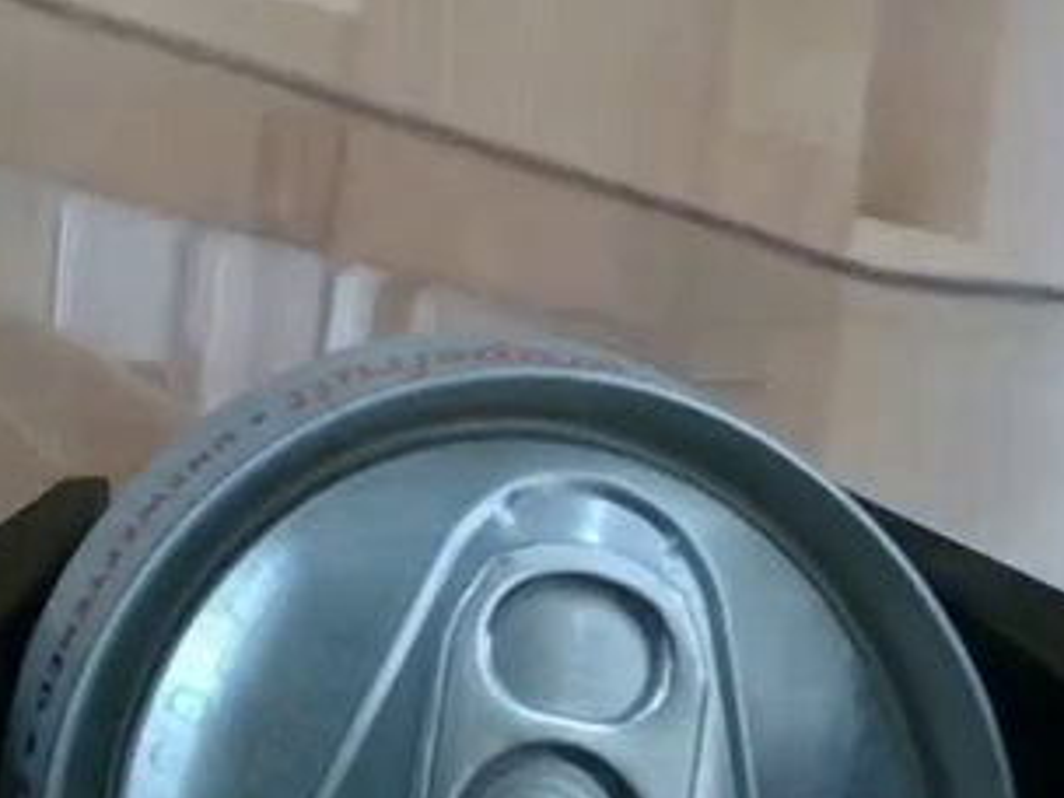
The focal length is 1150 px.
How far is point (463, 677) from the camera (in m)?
0.065
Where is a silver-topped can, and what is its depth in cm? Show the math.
Location: (502, 698)
Edges: (29, 658), (964, 658)
Size in pixels = 964 - 29 = 935 px
Actual size ≈ 5.7 cm
Depth = focal length × actual size / size in pixels = 1150 × 5.7 / 935 = 7.0 cm
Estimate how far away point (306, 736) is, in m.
0.064
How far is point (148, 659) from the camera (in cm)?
6.9
